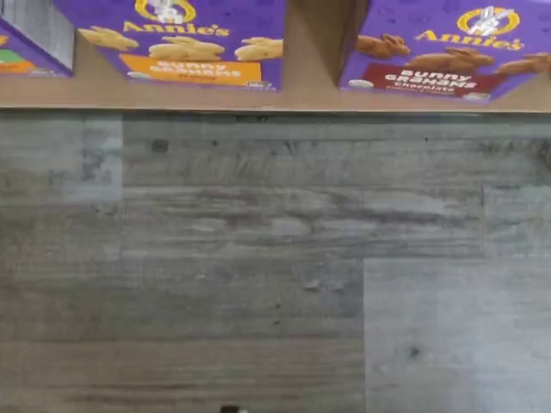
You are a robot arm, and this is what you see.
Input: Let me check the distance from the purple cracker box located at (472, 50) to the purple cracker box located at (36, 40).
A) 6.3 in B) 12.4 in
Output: B
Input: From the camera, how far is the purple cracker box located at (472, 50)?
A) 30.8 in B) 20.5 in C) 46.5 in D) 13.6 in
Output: D
